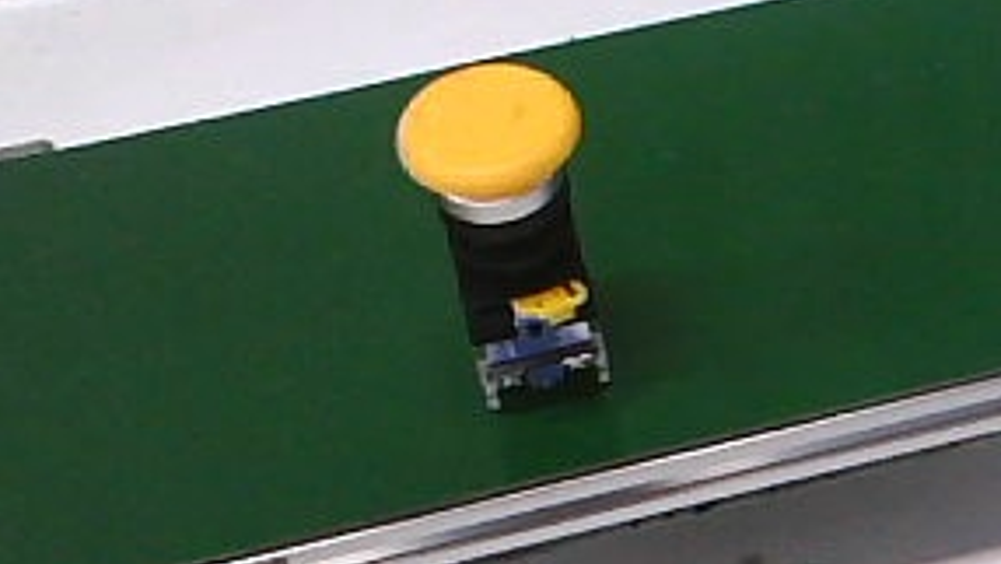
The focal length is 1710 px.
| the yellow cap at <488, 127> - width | 0.037 metres |
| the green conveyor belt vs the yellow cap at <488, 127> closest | The yellow cap |
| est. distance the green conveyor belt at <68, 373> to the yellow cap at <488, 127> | 0.139 metres |
